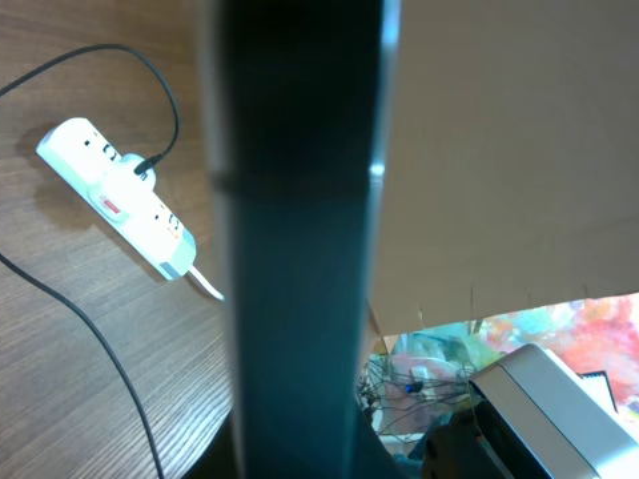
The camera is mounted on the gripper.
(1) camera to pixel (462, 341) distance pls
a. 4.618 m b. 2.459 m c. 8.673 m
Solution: b
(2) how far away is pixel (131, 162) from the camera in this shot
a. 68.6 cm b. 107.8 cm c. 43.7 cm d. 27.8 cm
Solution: c
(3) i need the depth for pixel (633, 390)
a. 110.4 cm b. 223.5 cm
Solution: b
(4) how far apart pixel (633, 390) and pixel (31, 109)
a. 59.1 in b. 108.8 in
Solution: b
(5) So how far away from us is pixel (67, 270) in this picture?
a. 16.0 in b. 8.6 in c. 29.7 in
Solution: a
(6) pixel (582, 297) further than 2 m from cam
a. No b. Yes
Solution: a
